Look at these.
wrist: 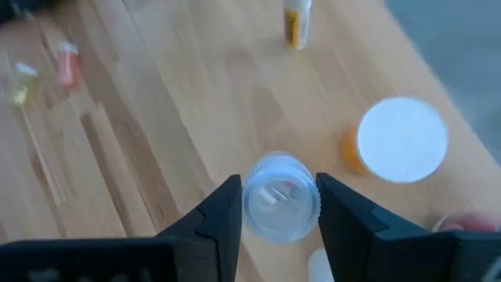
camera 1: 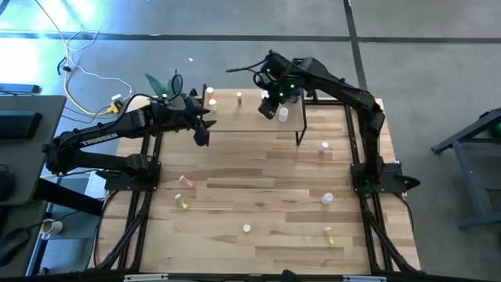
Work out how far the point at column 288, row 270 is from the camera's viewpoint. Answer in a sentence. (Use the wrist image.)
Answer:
The point at column 288, row 270 appears at a camera distance of 19.6 centimeters.
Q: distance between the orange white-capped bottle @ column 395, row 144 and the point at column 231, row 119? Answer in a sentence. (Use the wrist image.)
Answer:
Measured point to point, the orange white-capped bottle @ column 395, row 144 and the point at column 231, row 119 are 12.5 centimeters apart.
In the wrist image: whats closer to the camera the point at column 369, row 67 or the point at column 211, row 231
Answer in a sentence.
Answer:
Of the point at column 369, row 67 and the point at column 211, row 231, the camera is closer to the point at column 211, row 231.
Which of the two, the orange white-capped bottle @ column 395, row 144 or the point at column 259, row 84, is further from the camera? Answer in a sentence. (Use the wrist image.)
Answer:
Out of the orange white-capped bottle @ column 395, row 144 and the point at column 259, row 84, the one further from the camera is the point at column 259, row 84.
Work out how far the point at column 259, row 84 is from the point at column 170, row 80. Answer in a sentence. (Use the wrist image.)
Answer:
A string stretched from the point at column 259, row 84 to the point at column 170, row 80 would measure 8.0 centimeters.
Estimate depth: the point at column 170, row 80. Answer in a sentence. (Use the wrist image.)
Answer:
Measured from the camera, the point at column 170, row 80 is 22.4 centimeters away.
